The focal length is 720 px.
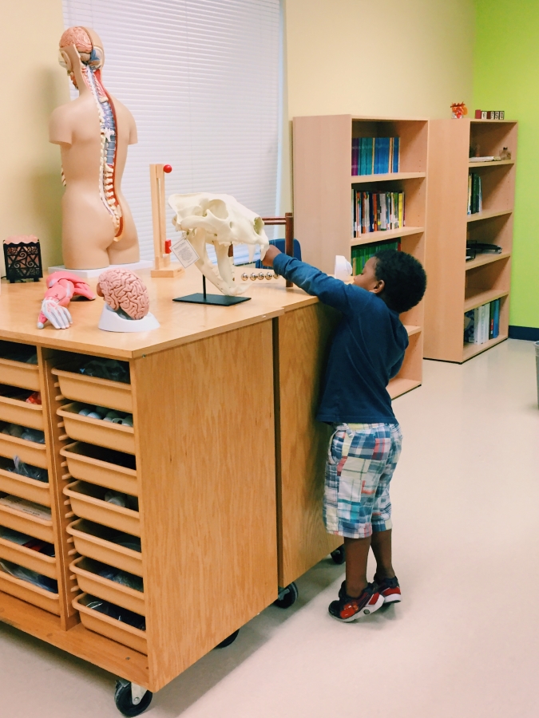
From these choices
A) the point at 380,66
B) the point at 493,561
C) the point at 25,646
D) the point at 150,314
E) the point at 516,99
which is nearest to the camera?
the point at 150,314

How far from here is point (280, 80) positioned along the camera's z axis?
3824 mm

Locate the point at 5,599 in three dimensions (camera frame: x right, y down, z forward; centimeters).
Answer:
(-75, 68, 204)

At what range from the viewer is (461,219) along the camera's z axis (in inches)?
185

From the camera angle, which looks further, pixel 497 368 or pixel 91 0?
pixel 497 368

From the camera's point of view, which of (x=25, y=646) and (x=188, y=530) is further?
(x=25, y=646)

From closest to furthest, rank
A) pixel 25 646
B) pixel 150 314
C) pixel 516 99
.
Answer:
1. pixel 150 314
2. pixel 25 646
3. pixel 516 99

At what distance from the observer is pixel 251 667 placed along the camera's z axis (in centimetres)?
194

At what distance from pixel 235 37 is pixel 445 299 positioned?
2247 millimetres

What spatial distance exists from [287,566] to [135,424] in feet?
2.68

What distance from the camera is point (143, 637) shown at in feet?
5.58

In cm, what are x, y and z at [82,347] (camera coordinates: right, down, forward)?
(-41, -3, 156)

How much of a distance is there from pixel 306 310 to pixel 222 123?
1.84 m

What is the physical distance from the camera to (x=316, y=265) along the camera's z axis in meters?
3.86

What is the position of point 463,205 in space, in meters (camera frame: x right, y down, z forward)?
(1.26, -1.00, 4.66)

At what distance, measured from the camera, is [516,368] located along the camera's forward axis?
4.78 m

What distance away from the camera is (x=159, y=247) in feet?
8.36

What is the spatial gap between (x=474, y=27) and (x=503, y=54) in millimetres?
315

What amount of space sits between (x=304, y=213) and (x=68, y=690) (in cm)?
266

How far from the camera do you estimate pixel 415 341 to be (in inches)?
174

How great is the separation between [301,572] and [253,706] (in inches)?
18.7

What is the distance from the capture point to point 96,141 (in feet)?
7.96

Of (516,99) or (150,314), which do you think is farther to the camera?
(516,99)
